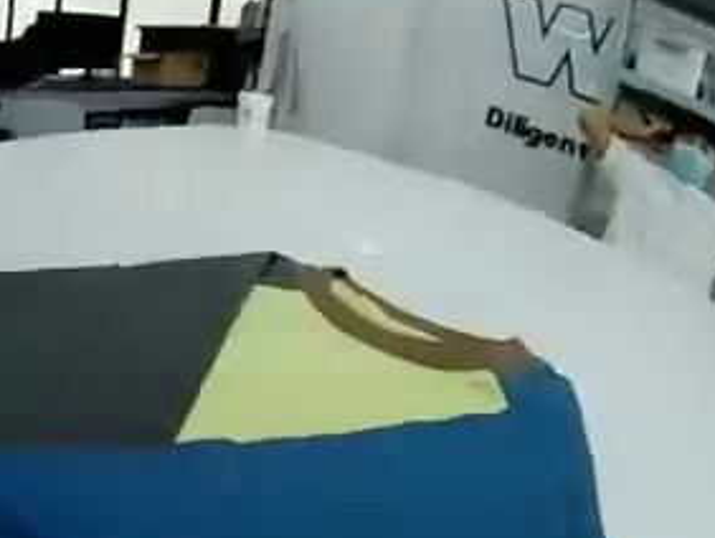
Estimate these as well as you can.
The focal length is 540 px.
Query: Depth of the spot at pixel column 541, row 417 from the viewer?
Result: approximately 24.0 centimeters
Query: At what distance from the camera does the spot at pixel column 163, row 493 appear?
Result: approximately 14.2 centimeters
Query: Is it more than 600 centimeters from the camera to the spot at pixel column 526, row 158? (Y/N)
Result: N
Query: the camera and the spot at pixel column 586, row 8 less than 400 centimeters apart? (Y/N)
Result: Y
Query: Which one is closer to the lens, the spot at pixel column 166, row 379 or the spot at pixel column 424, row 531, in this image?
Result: the spot at pixel column 424, row 531
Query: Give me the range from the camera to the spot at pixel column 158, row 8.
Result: approximately 371.2 centimeters
